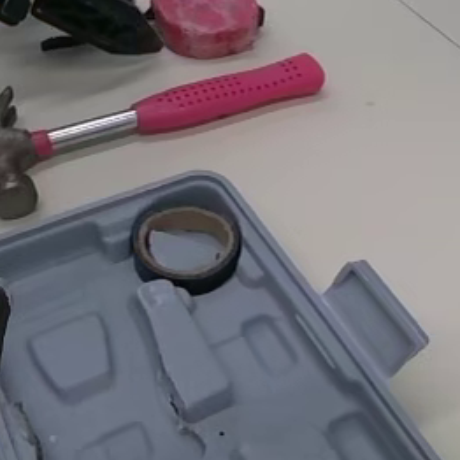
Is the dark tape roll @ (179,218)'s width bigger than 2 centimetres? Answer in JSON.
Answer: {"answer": true}
